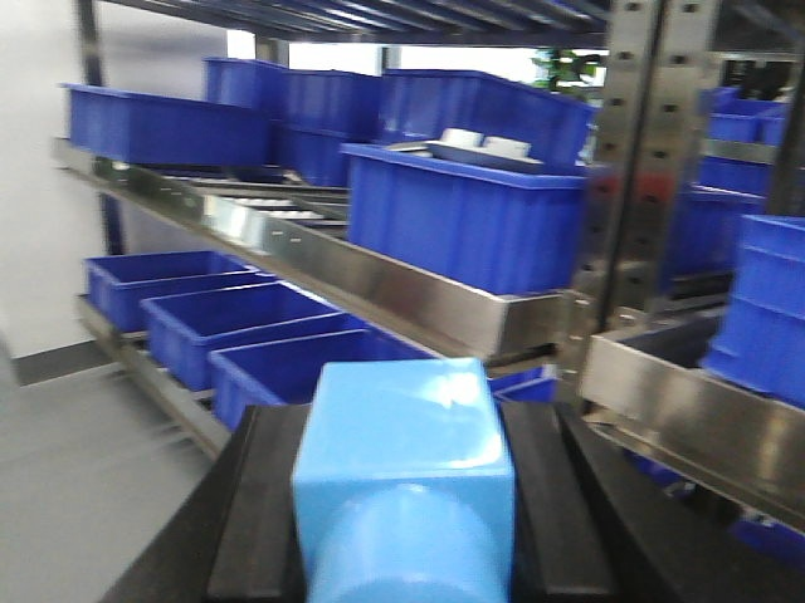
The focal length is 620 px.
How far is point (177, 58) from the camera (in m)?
2.20
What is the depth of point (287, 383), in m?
1.58
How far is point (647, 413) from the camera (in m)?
0.68
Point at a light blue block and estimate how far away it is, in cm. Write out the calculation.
Position in the image: (405, 441)
Opposite edges: (293, 480), (515, 480)
Span in pixels = 515 - 293 = 222 px
True span ≈ 3.1 cm
Depth = focal length · true span / span in pixels = 620 · 3.1 / 222 = 8.7 cm
